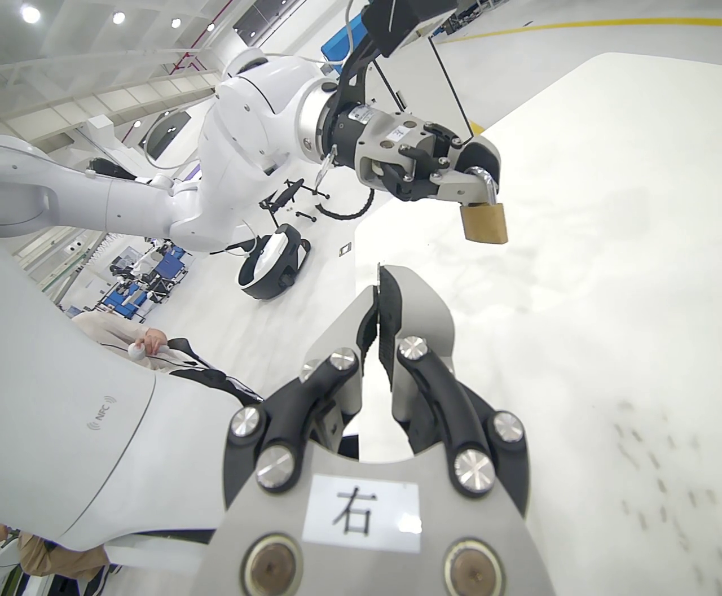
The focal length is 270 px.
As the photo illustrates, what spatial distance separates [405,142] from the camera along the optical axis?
0.22 metres

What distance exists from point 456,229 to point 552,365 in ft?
0.79

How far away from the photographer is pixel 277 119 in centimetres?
25.1

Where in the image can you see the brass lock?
[483,222]

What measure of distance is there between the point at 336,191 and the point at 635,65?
3158 mm

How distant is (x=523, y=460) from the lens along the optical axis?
0.203ft

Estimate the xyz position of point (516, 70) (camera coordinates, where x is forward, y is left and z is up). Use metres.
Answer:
(2.430, -1.421, 1.988)

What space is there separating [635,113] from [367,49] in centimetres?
36.6

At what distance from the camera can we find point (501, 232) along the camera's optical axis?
0.744 ft

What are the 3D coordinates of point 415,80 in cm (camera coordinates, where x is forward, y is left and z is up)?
(190.9, -36.4, 145.7)

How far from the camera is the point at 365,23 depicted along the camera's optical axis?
0.553ft

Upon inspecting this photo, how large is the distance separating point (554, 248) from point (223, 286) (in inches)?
162.83

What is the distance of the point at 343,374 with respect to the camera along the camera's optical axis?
0.272ft

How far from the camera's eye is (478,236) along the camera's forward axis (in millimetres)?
241

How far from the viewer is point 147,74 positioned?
4.24m

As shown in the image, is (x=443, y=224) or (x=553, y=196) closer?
(x=553, y=196)

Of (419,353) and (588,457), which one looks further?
(588,457)

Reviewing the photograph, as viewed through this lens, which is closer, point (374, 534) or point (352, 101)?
point (374, 534)
